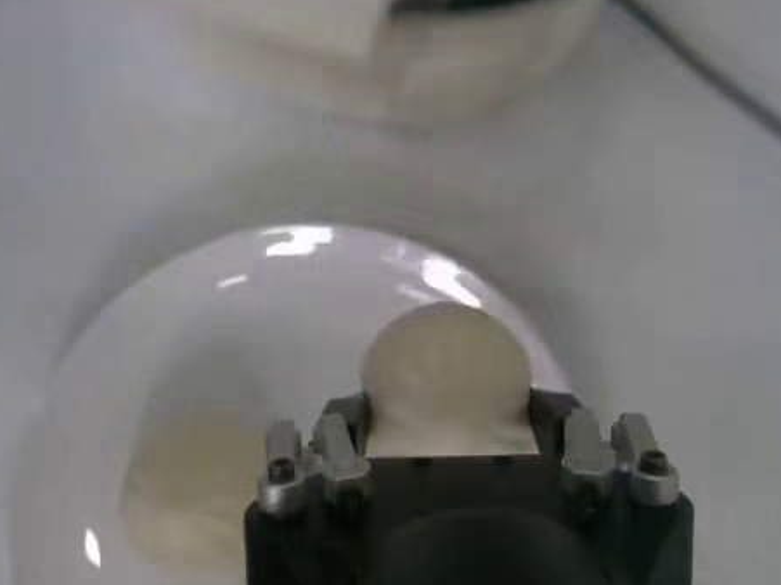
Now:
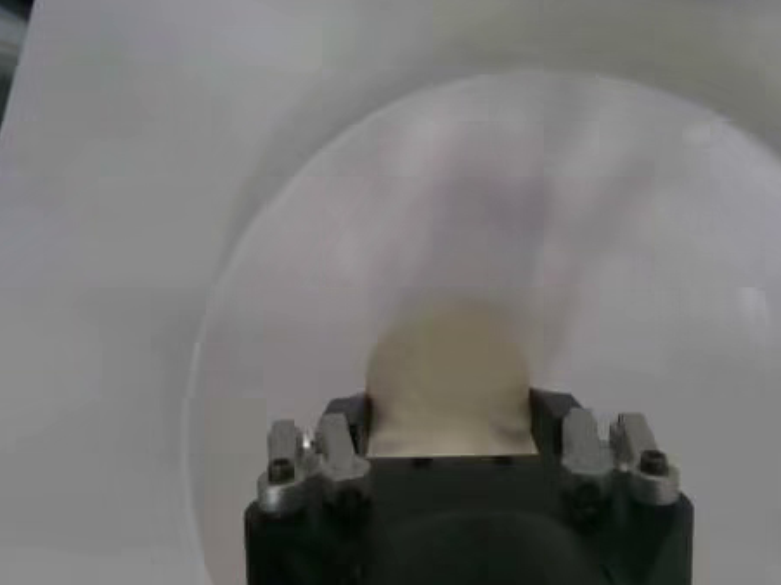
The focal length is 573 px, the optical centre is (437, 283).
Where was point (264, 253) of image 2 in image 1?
[75, 381]
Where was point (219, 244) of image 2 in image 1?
[49, 369]
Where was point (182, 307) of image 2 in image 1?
[18, 422]
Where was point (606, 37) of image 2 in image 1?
[368, 186]
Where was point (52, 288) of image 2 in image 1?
out of view
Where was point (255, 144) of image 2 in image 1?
[79, 286]
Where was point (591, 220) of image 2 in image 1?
[354, 336]
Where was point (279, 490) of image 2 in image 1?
on the gripper
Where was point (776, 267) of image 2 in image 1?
hidden
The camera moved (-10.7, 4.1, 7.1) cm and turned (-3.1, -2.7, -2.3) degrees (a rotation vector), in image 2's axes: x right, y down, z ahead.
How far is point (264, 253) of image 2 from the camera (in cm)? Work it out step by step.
Same point in image 1: (75, 381)
Lens distortion: small
Corrected for the turn = (75, 381) rotated by (3.1, 2.7, 2.3) degrees = (111, 334)
Disparity in x = 111 - 264 = -153 px
Pixels from centre = 111 - 437 = -326 px
Depth = (focal length * move right - pixels from centre * move ahead) / disparity = (573 * (-10.7) - (-326) * 7.1) / (-153) = (-6131.1 - (-2314.6)) / (-153) = -3816.5 / (-153) = 24.9 cm
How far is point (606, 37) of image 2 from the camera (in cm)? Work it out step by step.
Same point in image 1: (368, 186)
Lens distortion: small
Corrected for the turn = (368, 186) rotated by (3.1, 2.7, 2.3) degrees = (399, 152)
Disparity in x = 399 - 606 = -207 px
Pixels from centre = 399 - 437 = -38 px
Depth = (focal length * move right - pixels from centre * move ahead) / disparity = (573 * (-10.7) - (-38) * 7.1) / (-207) = (-6131.1 - (-269.8)) / (-207) = -5861.3 / (-207) = 28.3 cm
